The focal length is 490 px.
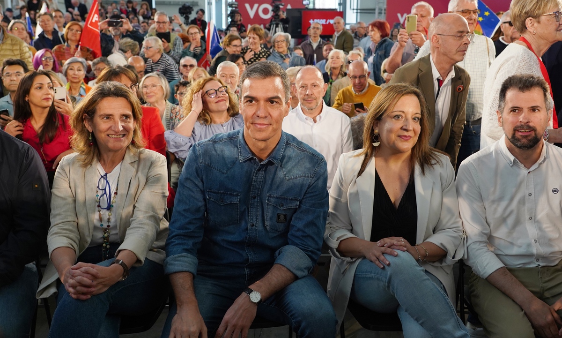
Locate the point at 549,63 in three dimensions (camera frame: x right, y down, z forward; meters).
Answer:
(1.77, -0.69, 3.24)

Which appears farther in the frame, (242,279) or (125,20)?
(125,20)

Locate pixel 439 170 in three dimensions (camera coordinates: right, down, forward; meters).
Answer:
(0.77, 0.01, 2.37)

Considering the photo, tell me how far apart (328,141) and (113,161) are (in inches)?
68.0

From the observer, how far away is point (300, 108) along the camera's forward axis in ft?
12.7

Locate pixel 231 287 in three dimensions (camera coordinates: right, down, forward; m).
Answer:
(-0.22, 0.52, 2.16)

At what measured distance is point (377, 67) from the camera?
287 inches

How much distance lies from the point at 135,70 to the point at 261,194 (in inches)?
158

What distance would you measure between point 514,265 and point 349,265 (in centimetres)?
76

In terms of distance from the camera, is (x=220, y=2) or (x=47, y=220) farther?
(x=220, y=2)

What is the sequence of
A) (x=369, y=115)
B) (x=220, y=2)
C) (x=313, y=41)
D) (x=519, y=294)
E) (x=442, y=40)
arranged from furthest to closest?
(x=220, y=2), (x=313, y=41), (x=442, y=40), (x=369, y=115), (x=519, y=294)

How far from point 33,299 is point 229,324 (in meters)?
0.97

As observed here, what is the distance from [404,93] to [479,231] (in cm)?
74

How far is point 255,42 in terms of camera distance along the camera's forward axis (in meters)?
7.06

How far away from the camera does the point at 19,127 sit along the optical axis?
3600 mm

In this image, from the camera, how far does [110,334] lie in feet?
6.63

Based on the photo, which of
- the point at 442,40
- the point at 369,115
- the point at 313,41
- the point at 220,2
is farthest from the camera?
the point at 220,2

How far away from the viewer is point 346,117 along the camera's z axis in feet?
12.3

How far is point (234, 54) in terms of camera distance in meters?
6.77

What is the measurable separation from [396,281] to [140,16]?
14.0 metres

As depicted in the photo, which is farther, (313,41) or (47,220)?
(313,41)

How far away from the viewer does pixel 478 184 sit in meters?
2.33

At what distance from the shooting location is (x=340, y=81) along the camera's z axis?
6.16 meters
